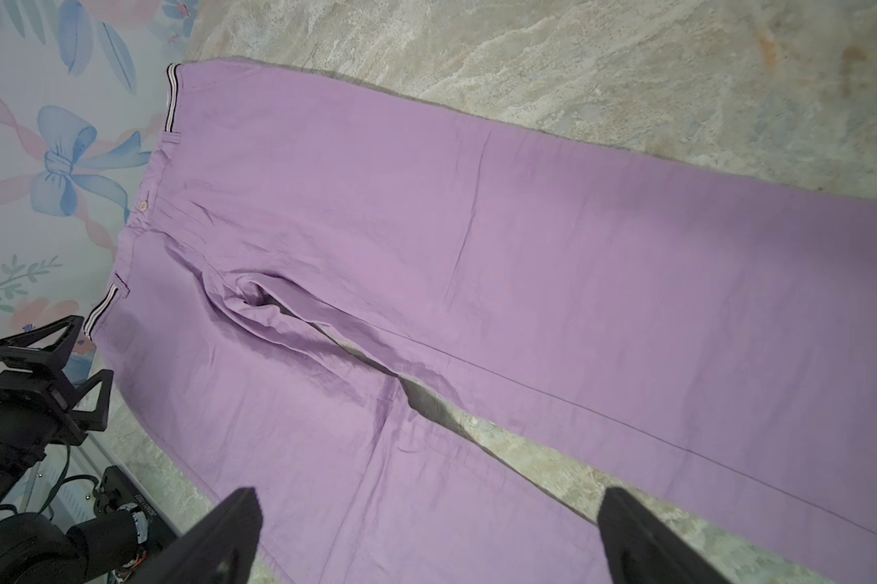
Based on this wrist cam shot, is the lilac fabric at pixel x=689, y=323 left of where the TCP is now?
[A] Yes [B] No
B
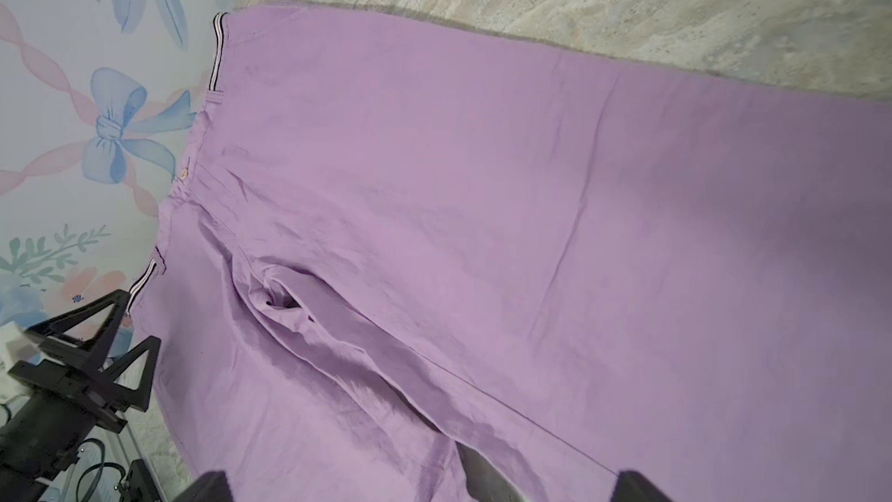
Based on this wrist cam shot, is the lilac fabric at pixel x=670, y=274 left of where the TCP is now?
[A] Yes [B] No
B
